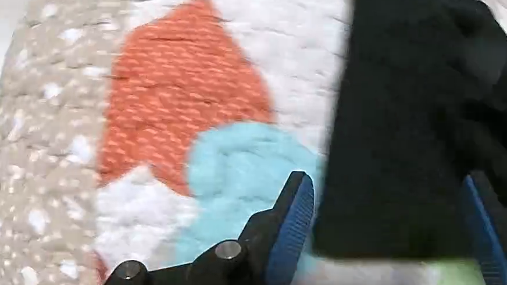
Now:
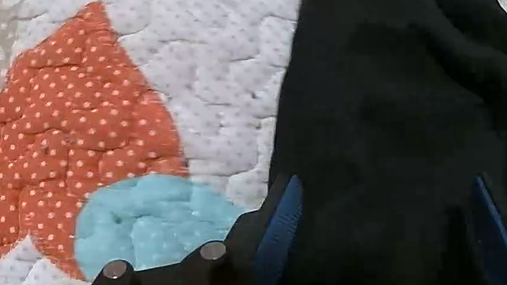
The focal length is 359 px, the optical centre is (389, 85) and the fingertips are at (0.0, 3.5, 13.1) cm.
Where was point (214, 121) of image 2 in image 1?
[294, 88]
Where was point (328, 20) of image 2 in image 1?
[371, 25]
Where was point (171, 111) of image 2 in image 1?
[264, 78]
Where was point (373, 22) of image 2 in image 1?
[403, 30]
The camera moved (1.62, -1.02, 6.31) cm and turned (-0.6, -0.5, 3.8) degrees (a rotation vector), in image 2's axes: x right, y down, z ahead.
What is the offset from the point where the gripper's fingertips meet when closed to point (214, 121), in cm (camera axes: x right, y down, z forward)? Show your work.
Same point in image 1: (294, 88)
Lens distortion: too large to triangulate
Depth by eye ≈ 12.1 cm
Right of the camera ≈ -6.5 cm
Down from the camera ≈ 1.3 cm
From the fingertips = (right, down, depth) − fingertips = (-6.5, 1.3, 12.1) − (0.0, 3.5, 13.1) = (-6.5, -2.2, -1.0) cm
If I closed now, would that point be between the fingertips? no
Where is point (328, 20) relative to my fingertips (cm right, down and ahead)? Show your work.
Same point in image 1: (371, 25)
Lens distortion: small
With the camera's turn undone = (371, 25) rotated by (0.6, 0.5, -3.8) degrees = (370, 22)
Shift in x = 370 − 328 = 42 px
Pixels from centre = 370 − 389 = -19 px
Depth = (focal length × move right − pixels from centre × move ahead) ÷ shift = (359 × 1.62 − (-19) × 6.31) ÷ 42 = (581.58 − (-119.89)) ÷ 42 = 701.47 ÷ 42 = 16.7 cm
Right of the camera = (x − centre x) × depth ÷ focal length = (328 − 389) × 16.7 ÷ 359 = -2.8 cm
Down from the camera = (y − centre y) × depth ÷ focal length = (20 − 85) × 16.7 ÷ 359 = -3.0 cm
From the fingertips = (right, down, depth) − fingertips = (-2.8, -3.0, 16.7) − (0.0, 3.5, 13.1) = (-2.8, -6.5, 3.6) cm
If I closed now, would that point be between the fingertips? no
